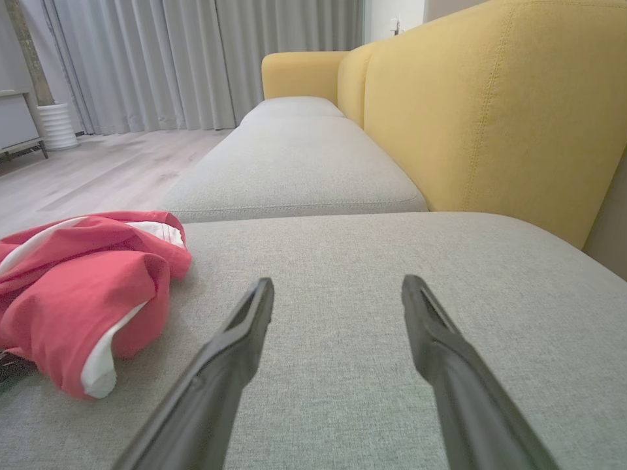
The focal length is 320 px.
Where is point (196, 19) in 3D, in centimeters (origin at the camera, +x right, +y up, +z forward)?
(-111.1, 205.0, 324.1)

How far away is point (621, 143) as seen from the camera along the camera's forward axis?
1.746ft

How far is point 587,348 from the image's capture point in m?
0.221

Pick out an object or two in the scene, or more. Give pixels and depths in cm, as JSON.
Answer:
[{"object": "wooden floor", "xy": [78, 176], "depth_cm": 213.1}, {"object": "yellow backrest", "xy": [489, 110], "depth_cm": 52.6}]

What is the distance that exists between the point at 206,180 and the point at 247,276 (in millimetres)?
450

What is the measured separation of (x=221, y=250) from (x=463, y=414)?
328mm

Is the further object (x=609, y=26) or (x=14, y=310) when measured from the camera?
(x=609, y=26)

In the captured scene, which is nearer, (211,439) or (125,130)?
(211,439)

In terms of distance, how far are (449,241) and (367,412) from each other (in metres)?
0.251

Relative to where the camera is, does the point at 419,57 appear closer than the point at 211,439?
No

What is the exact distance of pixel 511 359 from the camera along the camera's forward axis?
0.704 feet

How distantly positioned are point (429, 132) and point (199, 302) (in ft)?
2.057

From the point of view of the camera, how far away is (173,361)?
22.2cm

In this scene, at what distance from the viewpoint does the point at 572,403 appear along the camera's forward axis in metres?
0.184

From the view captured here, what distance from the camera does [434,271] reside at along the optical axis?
313mm

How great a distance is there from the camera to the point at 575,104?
50.1cm

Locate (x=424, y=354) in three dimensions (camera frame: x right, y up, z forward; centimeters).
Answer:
(2.9, -3.1, 8.1)

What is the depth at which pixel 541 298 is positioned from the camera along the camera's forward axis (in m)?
0.275
